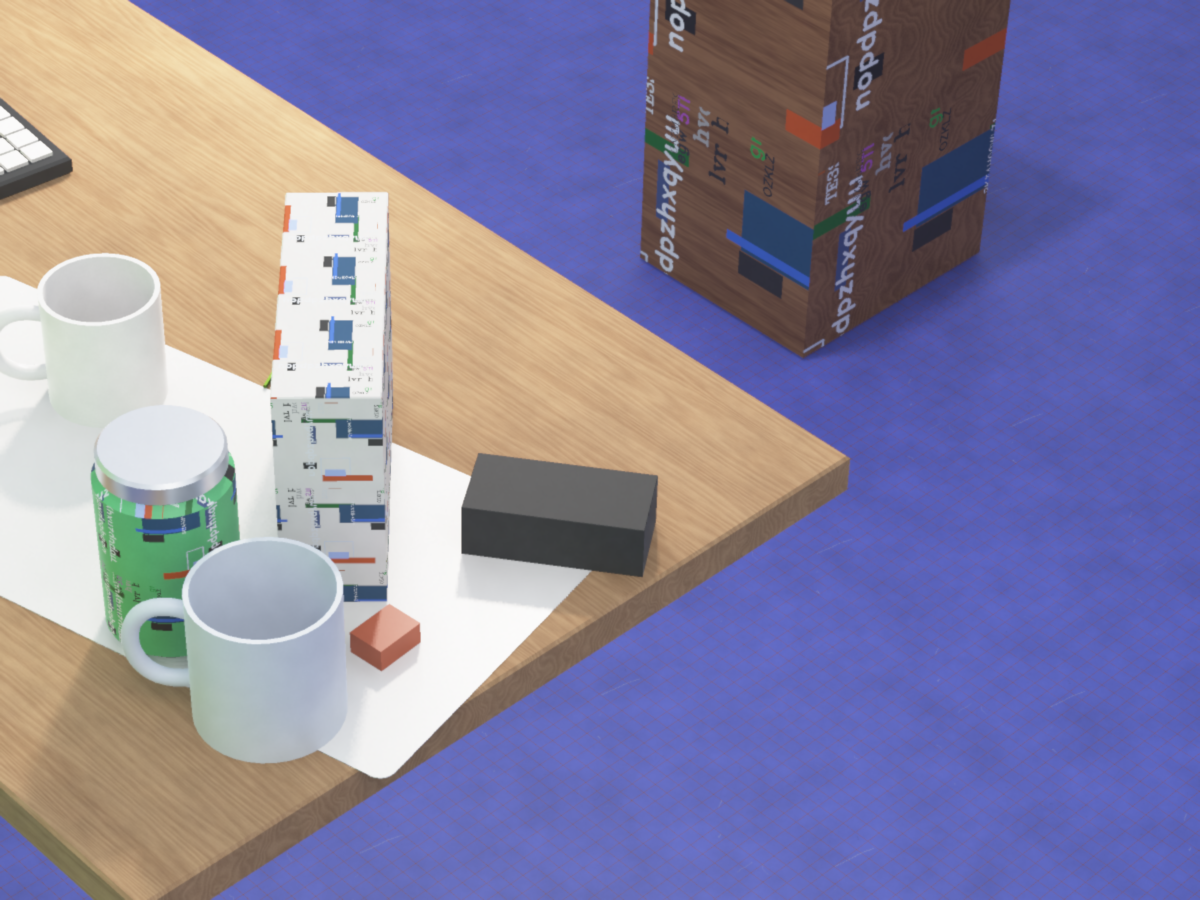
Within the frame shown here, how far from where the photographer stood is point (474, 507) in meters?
1.798

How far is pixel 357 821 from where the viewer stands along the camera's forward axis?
2.879 meters

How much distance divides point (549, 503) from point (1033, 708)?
4.321ft

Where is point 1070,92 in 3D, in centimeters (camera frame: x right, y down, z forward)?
(59.7, -45.4, 389.1)

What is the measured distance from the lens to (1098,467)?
10.860ft

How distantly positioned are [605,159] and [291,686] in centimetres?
216.0

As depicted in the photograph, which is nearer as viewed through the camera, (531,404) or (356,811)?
(531,404)

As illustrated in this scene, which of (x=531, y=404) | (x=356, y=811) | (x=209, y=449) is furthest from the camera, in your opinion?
(x=356, y=811)

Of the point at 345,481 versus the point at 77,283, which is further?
the point at 77,283

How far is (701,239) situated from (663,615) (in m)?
0.554

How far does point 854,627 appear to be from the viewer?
122.18 inches

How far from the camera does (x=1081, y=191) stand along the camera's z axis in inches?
146.41

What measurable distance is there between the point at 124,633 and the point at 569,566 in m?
0.279

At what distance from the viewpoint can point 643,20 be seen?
4002mm

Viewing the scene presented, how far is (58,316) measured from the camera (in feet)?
6.108

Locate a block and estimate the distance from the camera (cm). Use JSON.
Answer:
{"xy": [559, 514], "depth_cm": 179.5}

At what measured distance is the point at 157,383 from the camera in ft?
6.269

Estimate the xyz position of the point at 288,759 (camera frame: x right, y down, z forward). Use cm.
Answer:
(-17.1, 17.0, 168.4)
